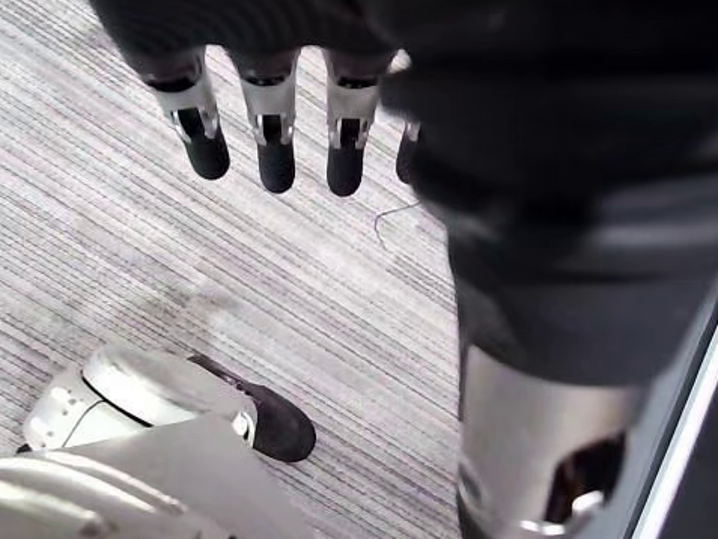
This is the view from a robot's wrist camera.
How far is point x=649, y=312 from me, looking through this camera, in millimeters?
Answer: About 67 mm from the camera.
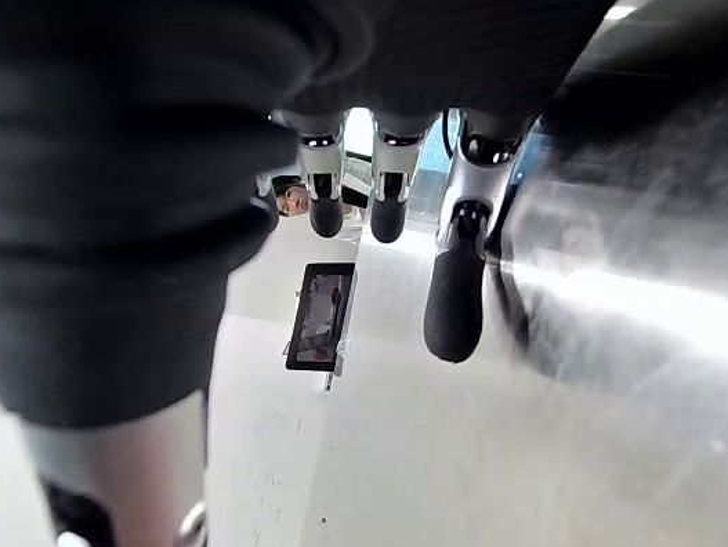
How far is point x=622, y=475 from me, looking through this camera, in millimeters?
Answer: About 100 mm from the camera.
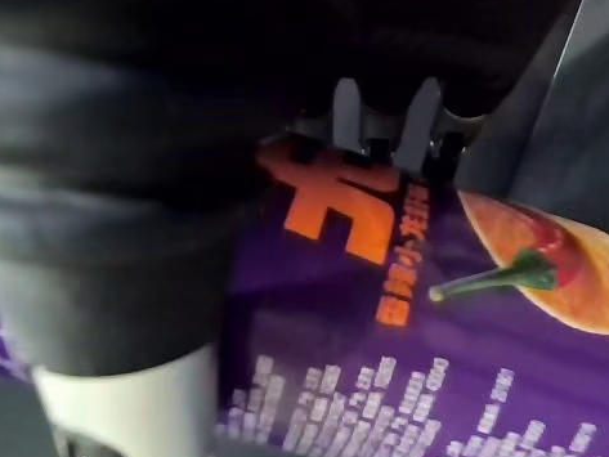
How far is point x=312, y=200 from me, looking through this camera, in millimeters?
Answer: About 81 mm from the camera.
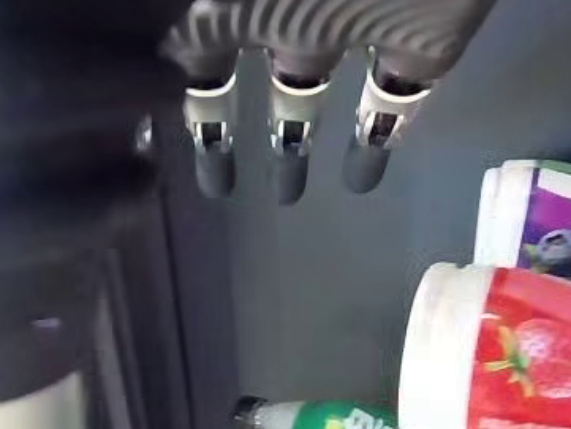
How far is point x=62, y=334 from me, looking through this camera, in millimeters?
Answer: About 58 mm from the camera.
